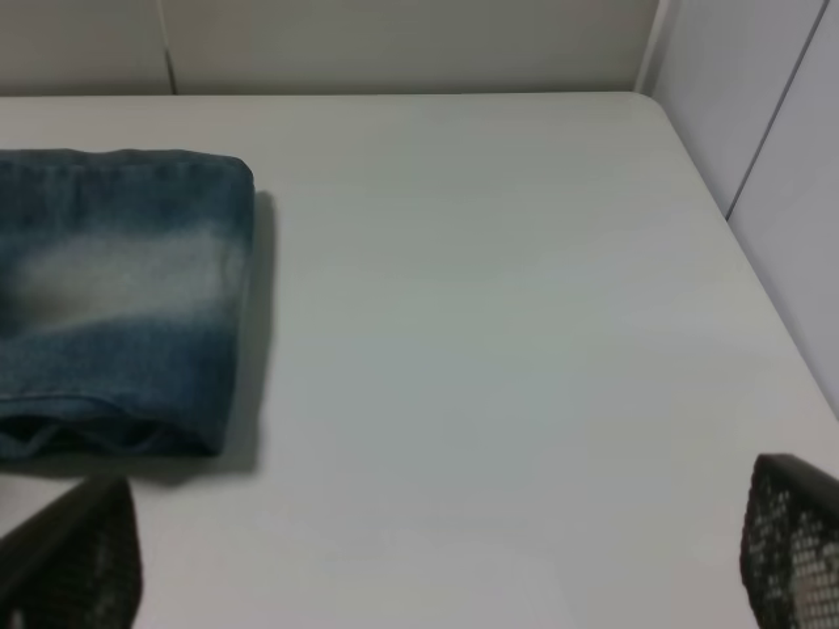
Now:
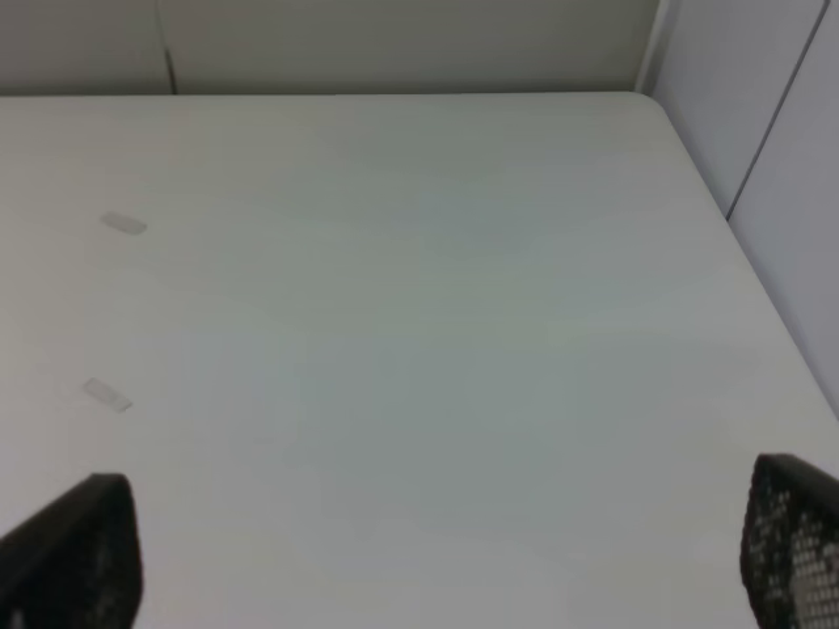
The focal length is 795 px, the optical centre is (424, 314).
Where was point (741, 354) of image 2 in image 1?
[741, 355]
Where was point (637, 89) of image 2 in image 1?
[637, 89]
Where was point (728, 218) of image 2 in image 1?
[728, 218]
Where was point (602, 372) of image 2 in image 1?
[602, 373]
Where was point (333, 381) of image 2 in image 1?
[333, 382]
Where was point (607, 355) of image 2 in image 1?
[607, 356]
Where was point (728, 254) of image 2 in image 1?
[728, 255]
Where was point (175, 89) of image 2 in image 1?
[174, 89]
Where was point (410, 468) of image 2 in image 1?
[411, 469]
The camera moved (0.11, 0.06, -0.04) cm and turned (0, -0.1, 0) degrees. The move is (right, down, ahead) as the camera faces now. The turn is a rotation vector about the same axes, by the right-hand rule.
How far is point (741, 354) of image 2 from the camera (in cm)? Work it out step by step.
Match in image 1: (741, 355)
Lens distortion: small
With the camera's turn undone = (741, 355) rotated by (0, 0.1, 0) degrees = (743, 355)
Shift in x = 743 - 741 = 2 px, too small to triangulate
Depth by eye ~ 49.7 cm
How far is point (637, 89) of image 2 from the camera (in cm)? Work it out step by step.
Match in image 1: (637, 89)
Lens distortion: small
With the camera's turn undone = (637, 89) rotated by (0, 0.1, 0) degrees = (638, 89)
Shift in x = 638 - 637 = 1 px, too small to triangulate
Depth by eye ~ 72.6 cm
